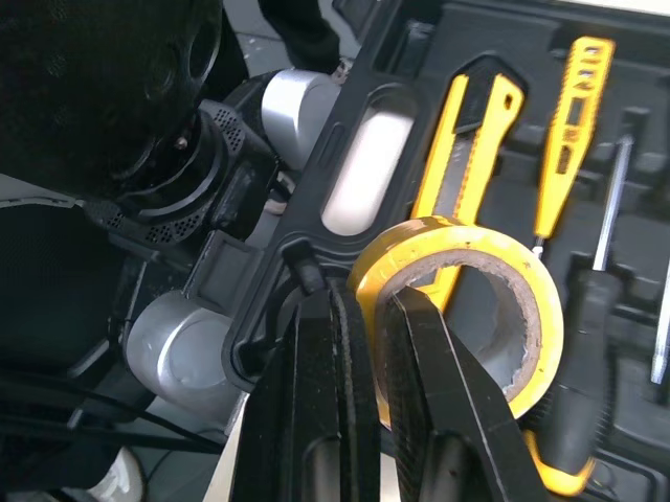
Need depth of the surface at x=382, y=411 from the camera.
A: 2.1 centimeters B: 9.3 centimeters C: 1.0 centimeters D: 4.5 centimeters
B
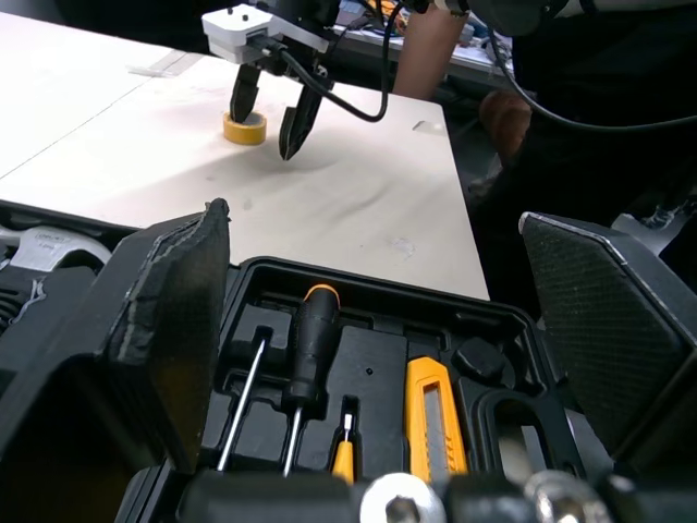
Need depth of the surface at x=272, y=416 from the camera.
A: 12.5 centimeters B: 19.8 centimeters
B
